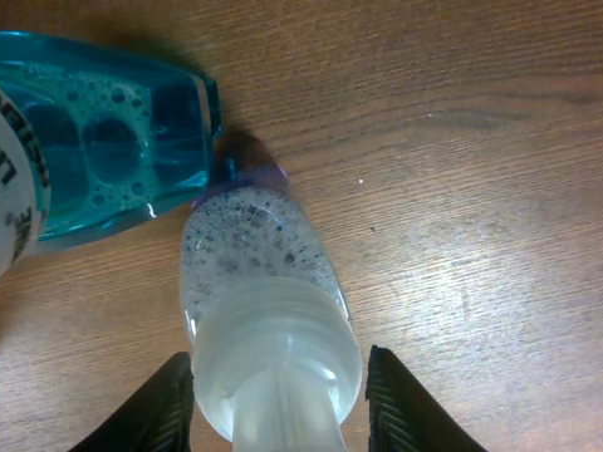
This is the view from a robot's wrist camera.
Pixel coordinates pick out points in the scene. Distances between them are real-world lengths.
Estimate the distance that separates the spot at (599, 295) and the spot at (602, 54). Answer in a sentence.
The spot at (602, 54) lies at a distance from the spot at (599, 295) of about 143 mm.
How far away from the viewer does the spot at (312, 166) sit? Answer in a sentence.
The estimated depth of the spot at (312, 166) from the camera is 208 mm.
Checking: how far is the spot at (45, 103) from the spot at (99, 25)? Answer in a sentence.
The spot at (99, 25) lies at a distance from the spot at (45, 103) of about 142 mm.
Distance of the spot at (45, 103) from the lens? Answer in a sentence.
The spot at (45, 103) sits 58 mm from the camera.
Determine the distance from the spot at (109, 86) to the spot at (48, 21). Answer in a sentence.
The direct distance between the spot at (109, 86) and the spot at (48, 21) works out to 149 mm.
